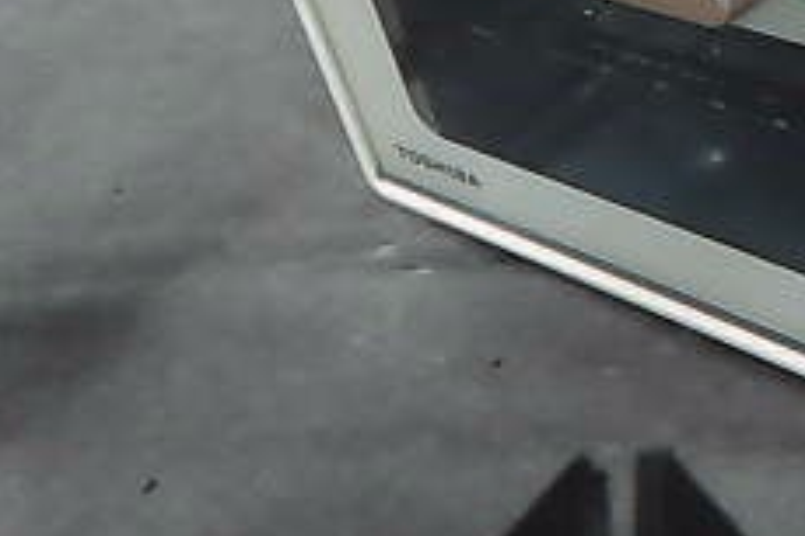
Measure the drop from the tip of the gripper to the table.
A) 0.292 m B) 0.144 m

A

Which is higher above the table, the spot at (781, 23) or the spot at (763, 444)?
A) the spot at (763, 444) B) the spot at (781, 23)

B

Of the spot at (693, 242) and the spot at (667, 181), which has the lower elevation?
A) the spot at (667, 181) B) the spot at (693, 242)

B

